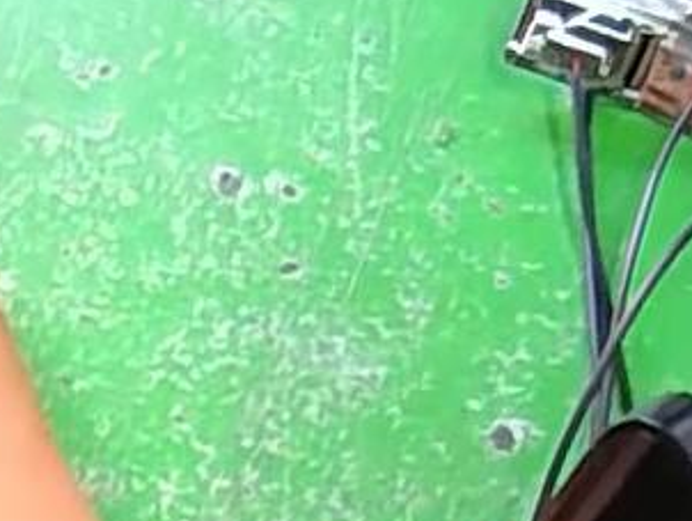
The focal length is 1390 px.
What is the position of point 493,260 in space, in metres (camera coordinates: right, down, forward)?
(0.029, 0.000, 0.274)

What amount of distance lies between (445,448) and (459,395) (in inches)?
0.44

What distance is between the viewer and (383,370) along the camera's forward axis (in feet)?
0.861

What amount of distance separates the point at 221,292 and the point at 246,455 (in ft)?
0.114

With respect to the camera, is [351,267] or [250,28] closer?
[351,267]

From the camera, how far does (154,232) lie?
0.279 m

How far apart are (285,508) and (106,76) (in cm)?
10.5

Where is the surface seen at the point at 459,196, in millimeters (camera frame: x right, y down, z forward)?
(23, -13, 282)

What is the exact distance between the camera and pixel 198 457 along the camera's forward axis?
0.835 ft

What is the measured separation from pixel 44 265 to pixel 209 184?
1.42 inches

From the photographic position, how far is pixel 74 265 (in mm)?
275

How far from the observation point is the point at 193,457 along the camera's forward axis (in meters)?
0.254

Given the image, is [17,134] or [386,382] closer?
[386,382]

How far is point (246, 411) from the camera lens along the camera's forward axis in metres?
0.259

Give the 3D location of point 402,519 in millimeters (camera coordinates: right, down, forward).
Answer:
(10, 46, 247)

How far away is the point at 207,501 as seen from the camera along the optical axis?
0.250m

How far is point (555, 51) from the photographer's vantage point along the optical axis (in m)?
0.287

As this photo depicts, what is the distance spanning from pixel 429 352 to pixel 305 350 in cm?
2.4

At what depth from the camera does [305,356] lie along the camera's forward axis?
265 millimetres

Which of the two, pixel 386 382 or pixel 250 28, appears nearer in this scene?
pixel 386 382

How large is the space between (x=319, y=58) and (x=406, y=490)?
0.099 metres
